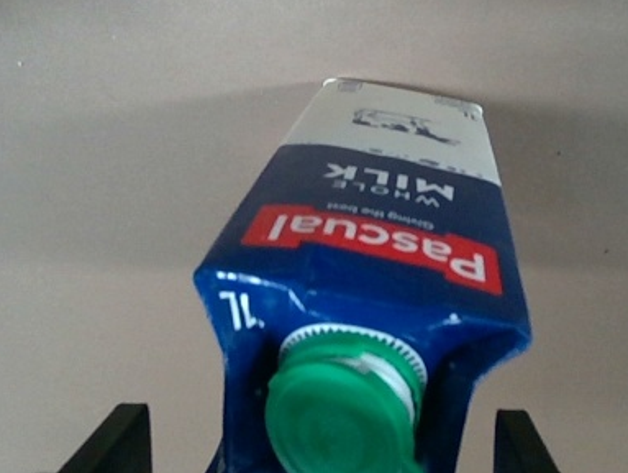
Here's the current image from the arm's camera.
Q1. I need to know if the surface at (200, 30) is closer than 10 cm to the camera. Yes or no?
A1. no

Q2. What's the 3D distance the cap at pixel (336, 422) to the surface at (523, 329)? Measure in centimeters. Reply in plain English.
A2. Close to 4.2 cm.

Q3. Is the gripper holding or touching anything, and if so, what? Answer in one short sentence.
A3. The gripper isn't holding anything; its fingers are open on either side of the carton.

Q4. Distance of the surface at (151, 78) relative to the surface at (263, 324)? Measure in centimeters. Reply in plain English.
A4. It comes to 21.1 cm.

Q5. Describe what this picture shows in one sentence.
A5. A blue and white Pascual whole milk carton with a green cap lies on a plain beige surface, with two dark gripper fingers visible at the bottom edge.

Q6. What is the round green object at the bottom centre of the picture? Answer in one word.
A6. Cap

